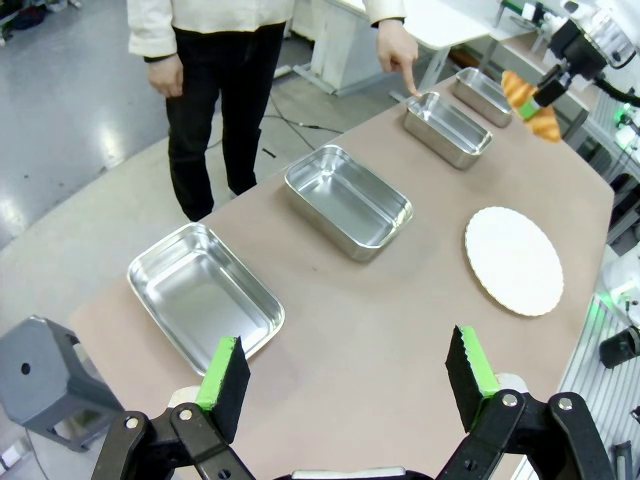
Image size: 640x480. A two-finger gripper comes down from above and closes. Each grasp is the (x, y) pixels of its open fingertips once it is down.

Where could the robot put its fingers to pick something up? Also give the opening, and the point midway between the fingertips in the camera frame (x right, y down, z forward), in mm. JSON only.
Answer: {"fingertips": [[379, 232], [397, 249]], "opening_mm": 38, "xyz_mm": [105, -7, 551]}

